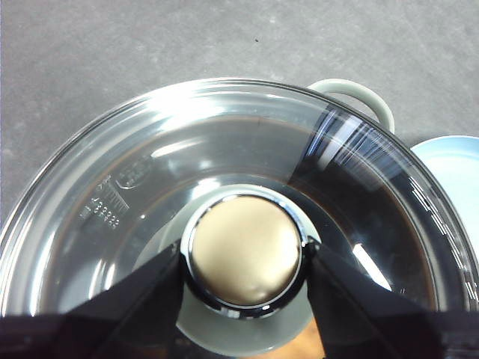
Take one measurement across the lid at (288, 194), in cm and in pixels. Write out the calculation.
True span: about 22.9 cm
Endpoints: (22, 198), (443, 193)
Span in pixels = sqrt((443 - 22)^2 + (198 - 193)^2) = 421 px
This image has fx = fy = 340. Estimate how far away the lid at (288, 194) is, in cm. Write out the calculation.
Depth = focal length * true span / span in pixels = 340 * 22.9 / 421 = 18.5 cm
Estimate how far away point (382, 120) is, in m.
0.23
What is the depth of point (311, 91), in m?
0.22
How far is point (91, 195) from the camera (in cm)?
19.2
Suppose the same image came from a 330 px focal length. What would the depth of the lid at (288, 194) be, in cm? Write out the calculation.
Depth = focal length * true span / span in pixels = 330 * 22.9 / 421 = 18.0 cm
